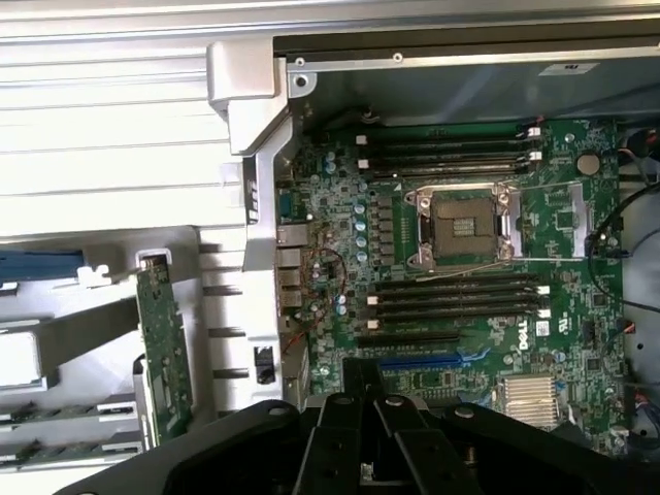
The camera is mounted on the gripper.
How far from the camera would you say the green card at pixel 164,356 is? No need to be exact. 32 centimeters
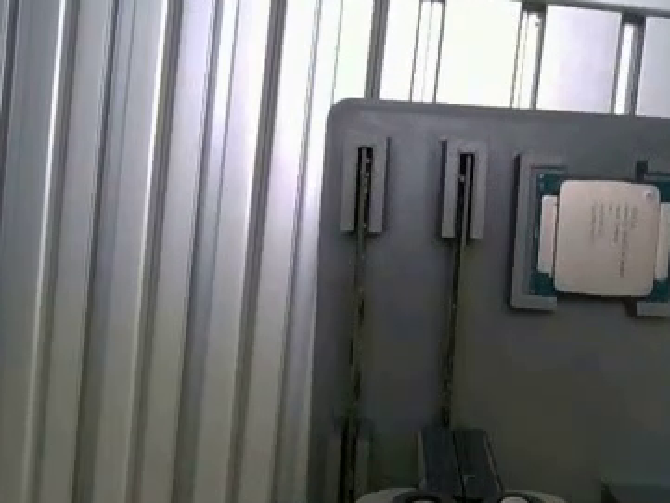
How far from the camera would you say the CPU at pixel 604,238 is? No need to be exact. 26 centimeters
